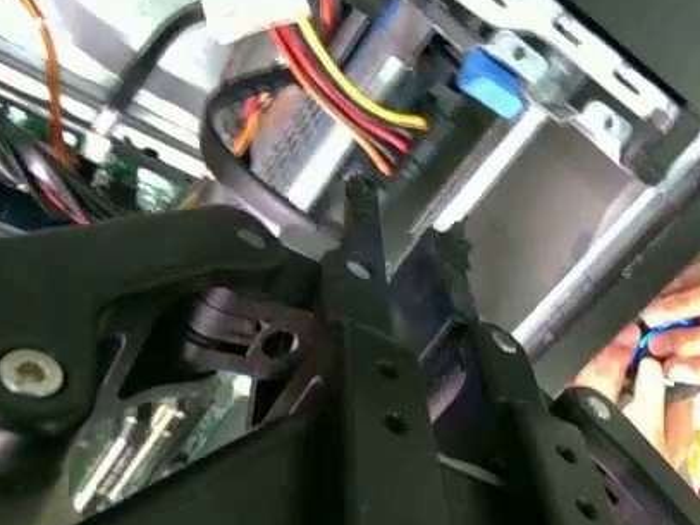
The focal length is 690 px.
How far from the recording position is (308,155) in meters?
0.197

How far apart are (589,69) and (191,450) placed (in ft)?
1.133

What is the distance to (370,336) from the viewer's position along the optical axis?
0.097 m

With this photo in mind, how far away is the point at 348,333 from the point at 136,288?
2.9 cm

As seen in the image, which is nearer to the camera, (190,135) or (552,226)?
(552,226)

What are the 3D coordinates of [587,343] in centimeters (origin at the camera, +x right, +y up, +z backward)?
(7.3, -2.5, -21.0)

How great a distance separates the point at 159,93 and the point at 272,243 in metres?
0.224

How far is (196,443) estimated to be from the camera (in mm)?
423

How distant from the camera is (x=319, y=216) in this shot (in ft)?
0.640

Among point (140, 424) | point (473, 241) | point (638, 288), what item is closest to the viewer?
point (638, 288)

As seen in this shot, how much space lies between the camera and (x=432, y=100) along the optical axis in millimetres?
177

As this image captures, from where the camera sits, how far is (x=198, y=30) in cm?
30.1

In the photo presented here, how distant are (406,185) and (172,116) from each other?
0.173 m

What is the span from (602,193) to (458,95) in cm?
7.8

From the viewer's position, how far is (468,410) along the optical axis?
0.379 feet

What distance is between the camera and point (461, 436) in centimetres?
11.3

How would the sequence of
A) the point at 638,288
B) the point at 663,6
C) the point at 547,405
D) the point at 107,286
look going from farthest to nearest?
the point at 638,288 → the point at 663,6 → the point at 547,405 → the point at 107,286

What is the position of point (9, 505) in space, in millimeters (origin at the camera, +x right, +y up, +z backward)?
(-34, -24, -66)

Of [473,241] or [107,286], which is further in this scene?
[473,241]

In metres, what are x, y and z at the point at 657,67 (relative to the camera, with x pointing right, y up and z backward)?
(0.073, 0.046, -0.164)

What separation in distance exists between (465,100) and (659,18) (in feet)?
0.157

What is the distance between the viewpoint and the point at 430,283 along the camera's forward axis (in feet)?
0.484
